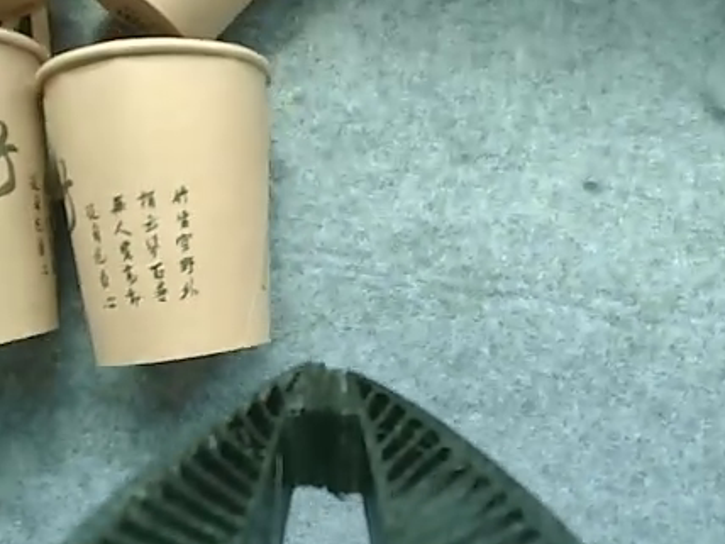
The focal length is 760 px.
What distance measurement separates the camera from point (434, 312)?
277mm

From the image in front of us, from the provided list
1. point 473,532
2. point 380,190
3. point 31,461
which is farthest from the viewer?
point 380,190

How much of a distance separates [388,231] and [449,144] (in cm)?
4.2

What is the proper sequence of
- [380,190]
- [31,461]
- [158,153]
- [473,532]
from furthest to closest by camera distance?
1. [380,190]
2. [31,461]
3. [158,153]
4. [473,532]

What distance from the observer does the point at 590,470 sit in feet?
0.908

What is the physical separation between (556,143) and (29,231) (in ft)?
0.620

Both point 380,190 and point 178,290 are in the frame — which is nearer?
point 178,290

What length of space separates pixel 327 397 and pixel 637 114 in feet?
0.755

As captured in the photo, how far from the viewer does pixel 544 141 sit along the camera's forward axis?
0.961ft

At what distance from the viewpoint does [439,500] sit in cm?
9.6

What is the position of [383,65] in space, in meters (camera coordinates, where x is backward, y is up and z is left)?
(-0.288, 0.079, -0.008)

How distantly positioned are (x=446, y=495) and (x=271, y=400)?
1.34 inches

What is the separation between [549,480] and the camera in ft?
0.899

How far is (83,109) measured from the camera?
21.1 cm

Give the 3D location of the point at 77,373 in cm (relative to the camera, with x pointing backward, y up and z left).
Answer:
(-25.9, -3.3, 9.4)

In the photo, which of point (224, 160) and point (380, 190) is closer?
point (224, 160)

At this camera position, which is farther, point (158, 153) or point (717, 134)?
point (717, 134)

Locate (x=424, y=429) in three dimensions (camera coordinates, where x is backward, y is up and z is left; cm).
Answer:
(-11.0, -2.2, -0.9)

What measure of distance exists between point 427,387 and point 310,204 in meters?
0.078

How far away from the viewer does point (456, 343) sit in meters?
0.276

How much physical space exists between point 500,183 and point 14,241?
167 mm

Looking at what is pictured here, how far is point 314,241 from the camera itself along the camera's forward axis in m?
0.275

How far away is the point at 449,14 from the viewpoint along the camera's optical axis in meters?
0.296
